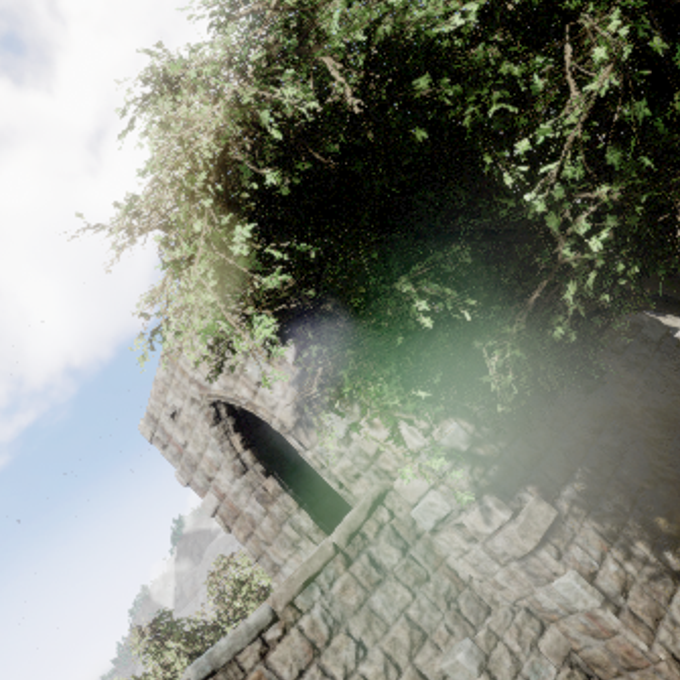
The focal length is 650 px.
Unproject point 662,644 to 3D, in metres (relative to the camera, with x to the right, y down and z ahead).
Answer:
(3.61, 3.46, 8.08)

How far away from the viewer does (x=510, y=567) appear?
8.67 m

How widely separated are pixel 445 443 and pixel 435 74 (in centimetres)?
475

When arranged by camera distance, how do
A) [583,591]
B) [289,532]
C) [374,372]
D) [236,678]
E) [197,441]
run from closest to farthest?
1. [374,372]
2. [236,678]
3. [583,591]
4. [289,532]
5. [197,441]

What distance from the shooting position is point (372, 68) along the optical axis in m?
4.71

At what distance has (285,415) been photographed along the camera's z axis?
403 inches

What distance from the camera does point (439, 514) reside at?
896cm

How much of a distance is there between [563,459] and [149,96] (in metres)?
7.57

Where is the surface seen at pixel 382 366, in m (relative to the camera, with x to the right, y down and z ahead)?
(0.35, 0.23, 5.94)

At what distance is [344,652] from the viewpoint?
7.86 meters

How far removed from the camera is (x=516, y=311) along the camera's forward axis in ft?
20.0

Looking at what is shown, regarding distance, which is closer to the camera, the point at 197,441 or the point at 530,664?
the point at 530,664

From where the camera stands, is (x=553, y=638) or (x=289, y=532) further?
(x=289, y=532)

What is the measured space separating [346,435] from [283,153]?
222 inches

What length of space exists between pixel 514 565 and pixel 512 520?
657mm

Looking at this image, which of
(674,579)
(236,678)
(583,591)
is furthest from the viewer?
(674,579)

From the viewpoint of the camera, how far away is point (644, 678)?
815 centimetres

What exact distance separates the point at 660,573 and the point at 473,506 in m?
2.40

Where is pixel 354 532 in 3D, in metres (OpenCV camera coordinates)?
(0.14, 2.57, 8.87)

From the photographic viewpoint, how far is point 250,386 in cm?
1047

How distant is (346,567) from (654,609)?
11.9 feet

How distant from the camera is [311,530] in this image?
1145 centimetres

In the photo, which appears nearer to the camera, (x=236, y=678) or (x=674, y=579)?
(x=236, y=678)
